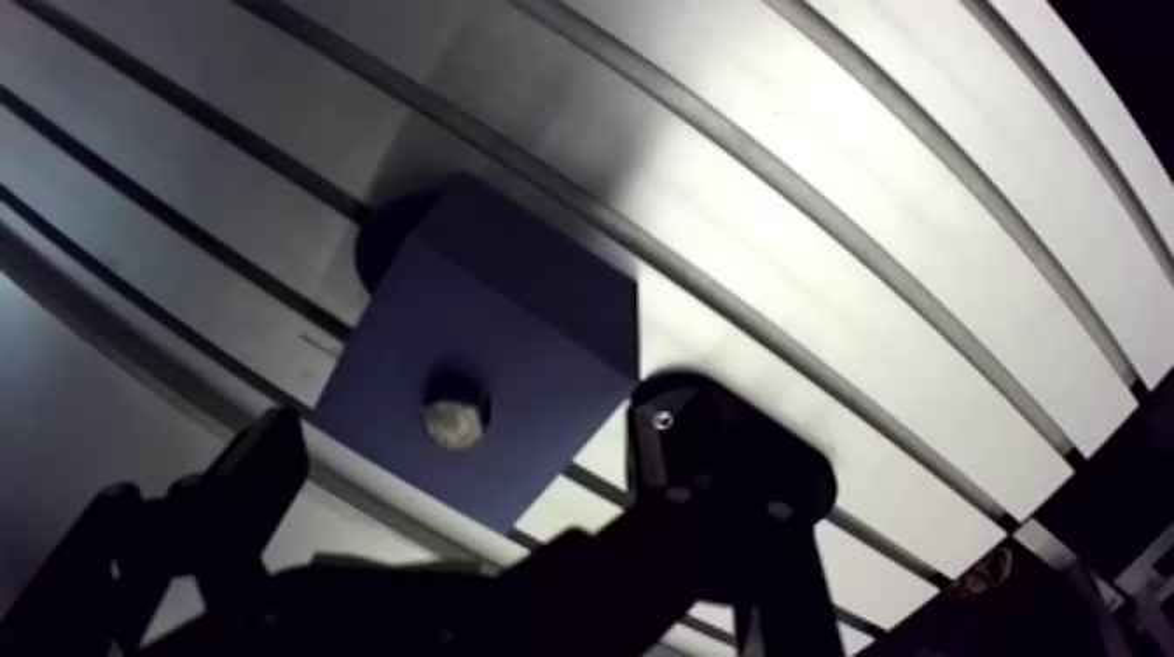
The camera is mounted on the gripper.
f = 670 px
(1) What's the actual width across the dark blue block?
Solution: Best guess: 7.3 cm.
